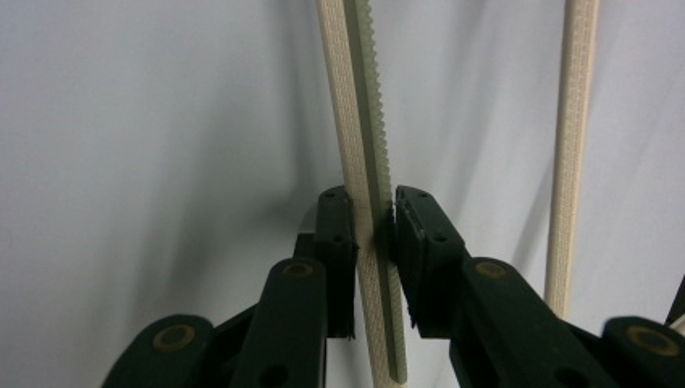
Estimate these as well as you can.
<question>Say the depth of the point at (386, 33). Use cm.</question>
<answer>Approximately 10.9 centimetres</answer>
<question>Which one is more in the foreground, the point at (34, 337) or the point at (354, 356)?</question>
<answer>The point at (34, 337)</answer>
<question>Work out whether the point at (514, 228) or the point at (446, 220) is the more distant one.</question>
<answer>The point at (514, 228)</answer>
<question>Estimate the distance between the camera and the point at (500, 113). Use cm.</question>
<answer>Approximately 14.1 centimetres</answer>
<question>So how far away from us is the point at (479, 277) in this picture in cm?</question>
<answer>Approximately 6.6 centimetres</answer>
